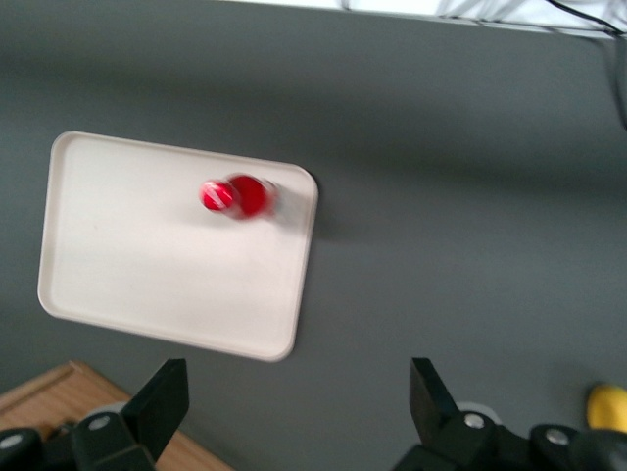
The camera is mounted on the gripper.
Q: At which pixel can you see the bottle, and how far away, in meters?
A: column 240, row 196, 0.39 meters
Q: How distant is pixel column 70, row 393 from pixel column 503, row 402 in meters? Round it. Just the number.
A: 0.58
